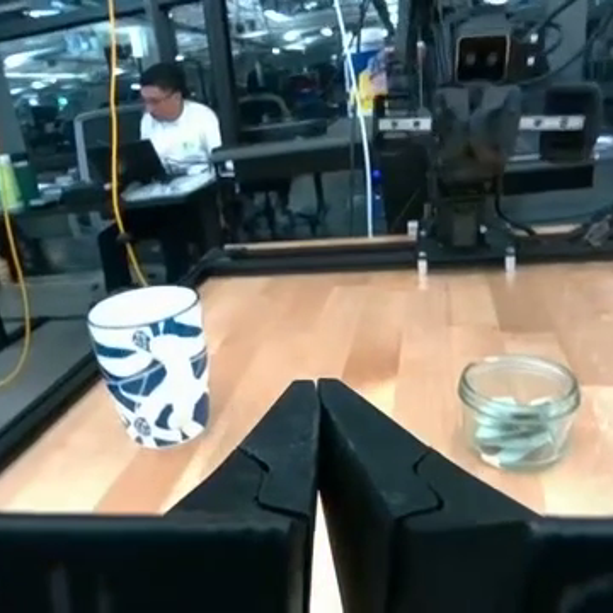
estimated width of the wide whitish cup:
7 centimeters
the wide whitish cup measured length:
13 centimeters
